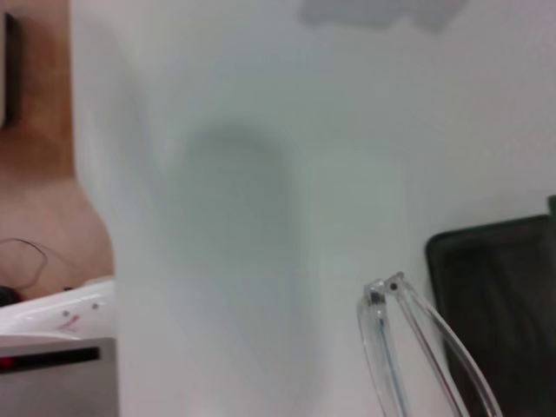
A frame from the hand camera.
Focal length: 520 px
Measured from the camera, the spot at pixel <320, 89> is 31.9 cm away.
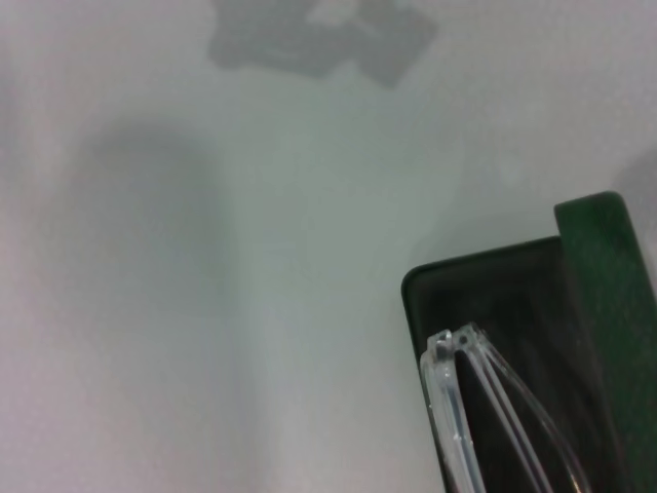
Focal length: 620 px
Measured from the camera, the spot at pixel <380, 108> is 26.6 cm away.
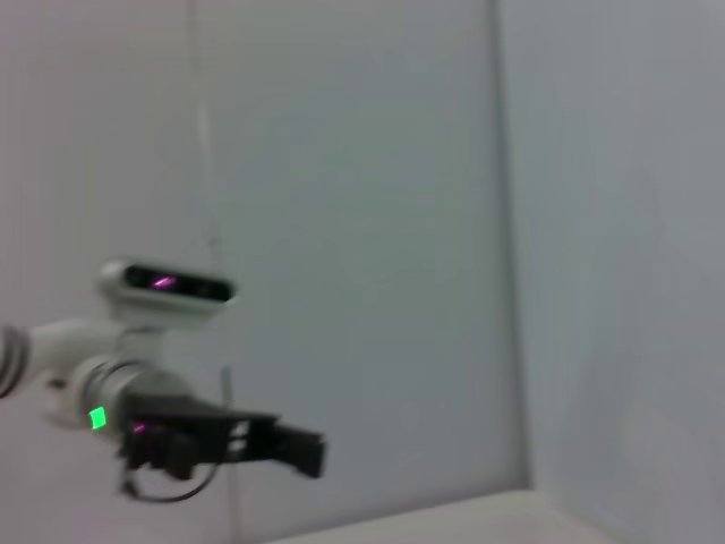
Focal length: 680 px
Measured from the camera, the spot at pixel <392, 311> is 81.3 cm away.
